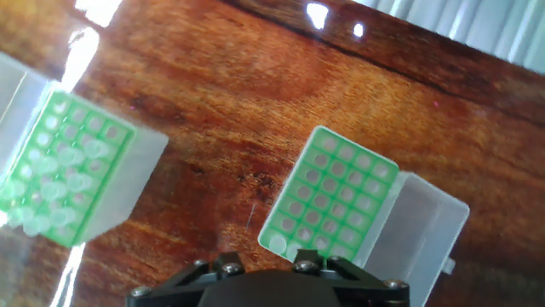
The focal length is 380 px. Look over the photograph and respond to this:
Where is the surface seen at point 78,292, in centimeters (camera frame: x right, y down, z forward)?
(-24.4, 17.7, 48.1)

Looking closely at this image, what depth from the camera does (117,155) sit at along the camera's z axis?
34.7 centimetres

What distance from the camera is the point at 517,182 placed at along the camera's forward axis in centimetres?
47.2

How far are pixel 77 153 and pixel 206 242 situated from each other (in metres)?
0.20

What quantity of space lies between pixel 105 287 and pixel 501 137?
1.716ft

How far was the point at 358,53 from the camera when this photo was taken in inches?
18.81

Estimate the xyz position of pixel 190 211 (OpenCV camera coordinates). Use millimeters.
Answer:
(-105, 76, 479)

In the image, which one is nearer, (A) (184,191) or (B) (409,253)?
(B) (409,253)

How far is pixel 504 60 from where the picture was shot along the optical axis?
47.6 centimetres

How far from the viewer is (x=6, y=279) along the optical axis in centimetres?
48.3

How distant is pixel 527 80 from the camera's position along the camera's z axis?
0.47m

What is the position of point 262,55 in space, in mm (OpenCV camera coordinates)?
(-15, -117, 479)

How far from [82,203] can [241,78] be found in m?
0.23

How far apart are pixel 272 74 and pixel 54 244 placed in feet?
1.13

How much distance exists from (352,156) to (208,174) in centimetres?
20.5

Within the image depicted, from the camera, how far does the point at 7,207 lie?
0.35 m

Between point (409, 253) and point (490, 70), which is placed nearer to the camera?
point (409, 253)

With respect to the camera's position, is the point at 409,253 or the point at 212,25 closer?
the point at 409,253

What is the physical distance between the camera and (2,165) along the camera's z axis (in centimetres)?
43.3

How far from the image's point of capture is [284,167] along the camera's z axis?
1.564 ft

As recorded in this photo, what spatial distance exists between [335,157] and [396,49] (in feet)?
0.69
